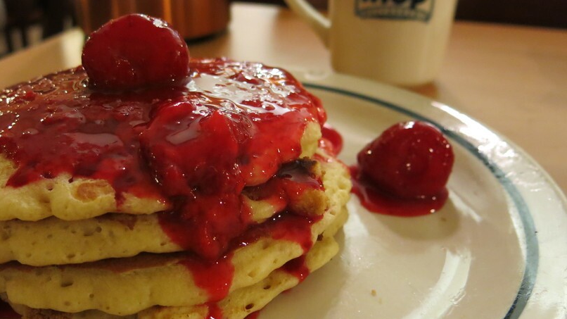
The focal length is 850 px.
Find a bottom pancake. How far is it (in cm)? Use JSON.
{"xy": [177, 318], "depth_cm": 24.3}
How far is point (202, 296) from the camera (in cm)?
24.5
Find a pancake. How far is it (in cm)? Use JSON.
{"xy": [133, 191], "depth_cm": 23.9}
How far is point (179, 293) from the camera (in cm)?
24.6
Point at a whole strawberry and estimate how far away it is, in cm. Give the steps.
Position in the image: (136, 54)
Endpoints: (82, 55), (188, 53)
Apparent size = sqrt((188 - 82)^2 + (55 - 53)^2) = 106 px
Physical size: about 3.5 cm
Depth = focal length * physical size / apparent size = 850 * 3.5 / 106 = 28.1 cm
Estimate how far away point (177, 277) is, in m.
0.25
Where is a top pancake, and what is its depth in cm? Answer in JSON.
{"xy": [115, 144], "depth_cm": 25.0}
